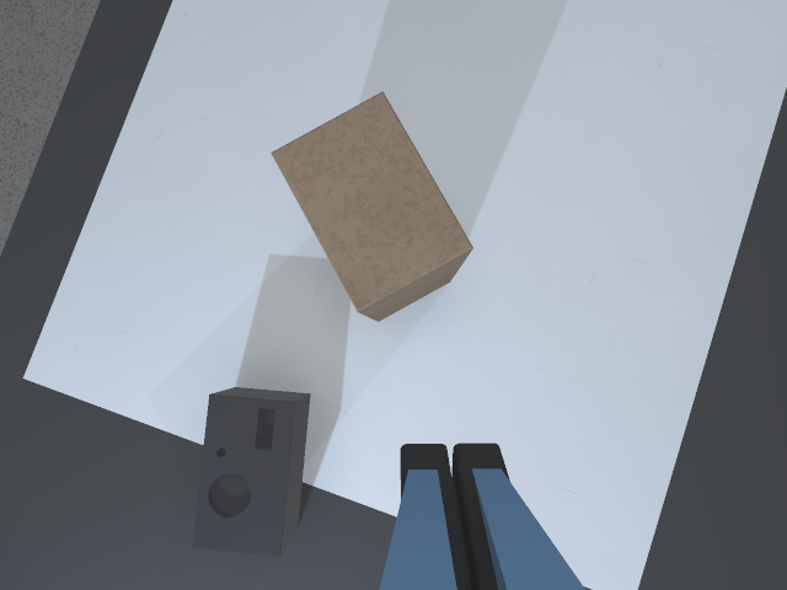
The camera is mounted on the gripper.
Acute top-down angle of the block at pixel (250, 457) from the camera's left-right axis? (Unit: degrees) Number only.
85
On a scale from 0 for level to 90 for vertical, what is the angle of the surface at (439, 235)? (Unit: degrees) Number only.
0
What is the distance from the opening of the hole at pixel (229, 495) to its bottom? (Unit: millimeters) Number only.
6
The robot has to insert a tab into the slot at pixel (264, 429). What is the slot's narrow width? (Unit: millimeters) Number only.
10
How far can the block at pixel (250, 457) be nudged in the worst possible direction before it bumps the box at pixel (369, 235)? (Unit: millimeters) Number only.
66
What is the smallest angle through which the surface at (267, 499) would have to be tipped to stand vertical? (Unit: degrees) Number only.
90
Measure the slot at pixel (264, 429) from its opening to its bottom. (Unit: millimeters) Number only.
7
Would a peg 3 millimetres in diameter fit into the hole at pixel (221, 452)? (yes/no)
Yes.
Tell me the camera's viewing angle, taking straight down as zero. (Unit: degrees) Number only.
5
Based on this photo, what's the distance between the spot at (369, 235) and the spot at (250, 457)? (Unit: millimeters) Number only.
159
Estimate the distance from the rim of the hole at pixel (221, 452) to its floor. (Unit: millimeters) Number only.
3
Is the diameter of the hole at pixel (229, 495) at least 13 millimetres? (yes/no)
Yes.
